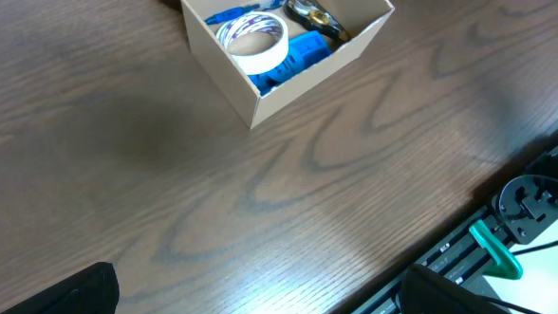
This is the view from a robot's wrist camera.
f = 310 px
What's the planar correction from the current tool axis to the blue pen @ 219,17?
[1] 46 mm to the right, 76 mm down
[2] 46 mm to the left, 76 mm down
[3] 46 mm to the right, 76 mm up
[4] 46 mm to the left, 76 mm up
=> [4]
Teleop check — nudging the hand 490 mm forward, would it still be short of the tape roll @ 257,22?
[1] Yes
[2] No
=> [2]
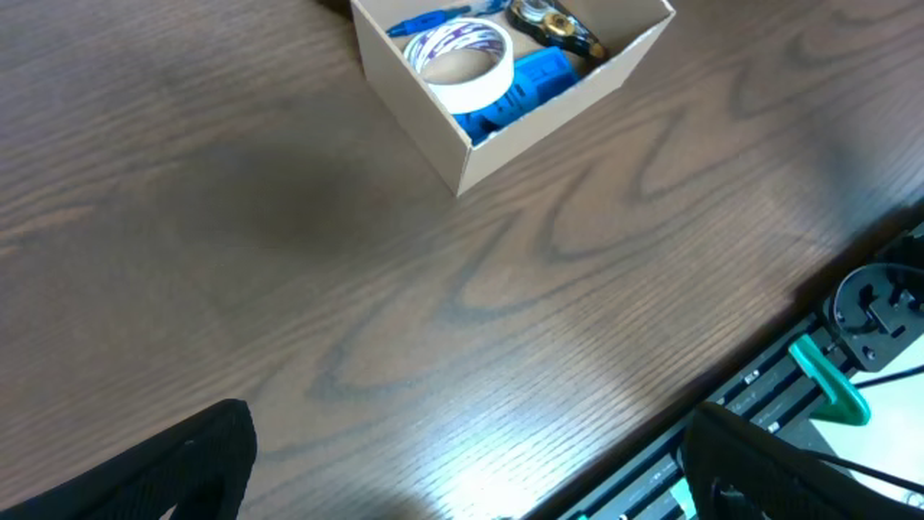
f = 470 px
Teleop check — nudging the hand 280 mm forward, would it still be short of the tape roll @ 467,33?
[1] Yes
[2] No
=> [1]
